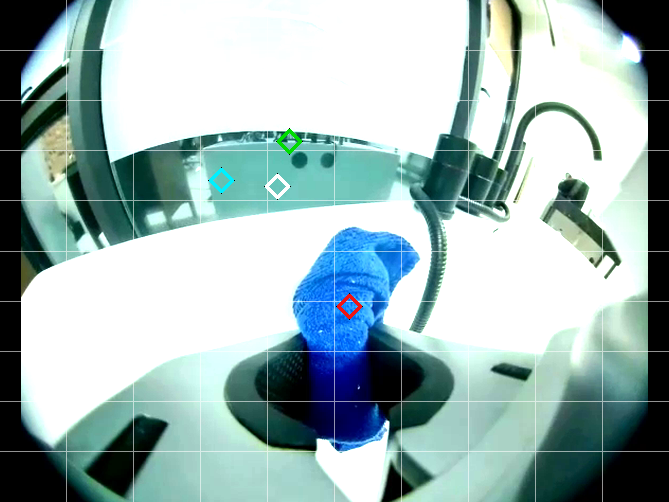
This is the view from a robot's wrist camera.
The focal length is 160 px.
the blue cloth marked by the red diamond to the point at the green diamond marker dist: 586 millimetres
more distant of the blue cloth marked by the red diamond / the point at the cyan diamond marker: The point at the cyan diamond marker
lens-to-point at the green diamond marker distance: 475 millimetres
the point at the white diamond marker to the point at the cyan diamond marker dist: 206 millimetres
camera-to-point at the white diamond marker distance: 571 millimetres
